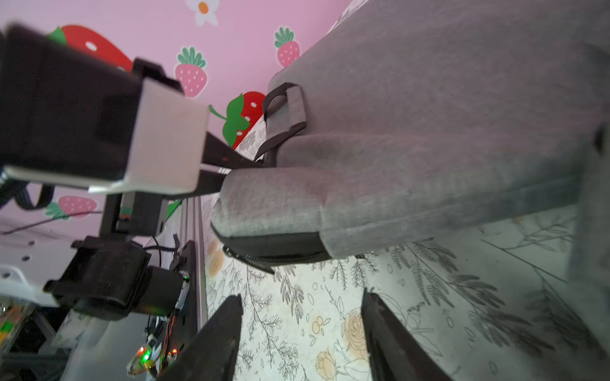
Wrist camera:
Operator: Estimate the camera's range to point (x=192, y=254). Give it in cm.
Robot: 40.0
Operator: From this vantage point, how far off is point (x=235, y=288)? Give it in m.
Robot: 0.288
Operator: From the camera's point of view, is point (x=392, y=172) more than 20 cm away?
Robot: Nope.
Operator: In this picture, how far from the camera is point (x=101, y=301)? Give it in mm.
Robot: 262
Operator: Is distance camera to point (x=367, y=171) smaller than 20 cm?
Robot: Yep.
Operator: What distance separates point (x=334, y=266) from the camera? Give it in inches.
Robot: 8.1
